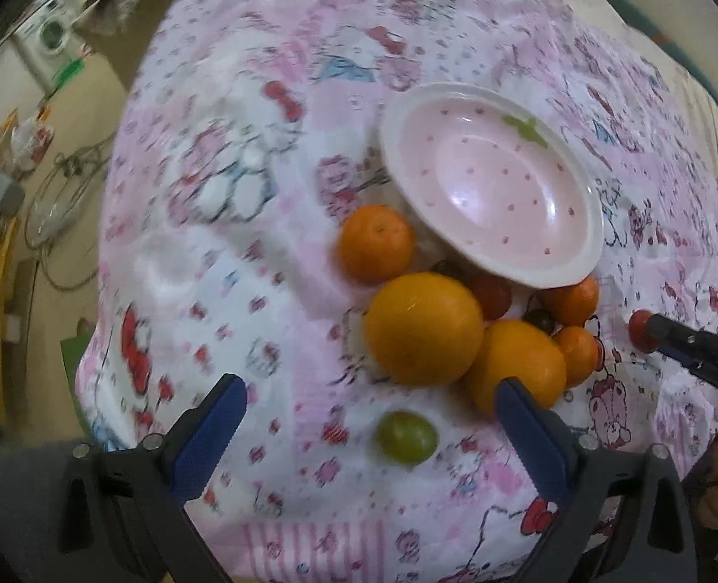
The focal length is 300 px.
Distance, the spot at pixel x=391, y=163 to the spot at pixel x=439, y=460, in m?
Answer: 0.183m
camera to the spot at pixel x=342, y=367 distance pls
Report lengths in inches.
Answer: 6.3in
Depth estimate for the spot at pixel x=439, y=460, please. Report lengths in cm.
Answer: 15.2cm
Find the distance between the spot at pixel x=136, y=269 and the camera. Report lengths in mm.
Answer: 161mm
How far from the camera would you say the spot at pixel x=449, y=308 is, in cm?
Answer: 13.4cm
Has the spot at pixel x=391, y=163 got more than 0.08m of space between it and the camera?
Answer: Yes
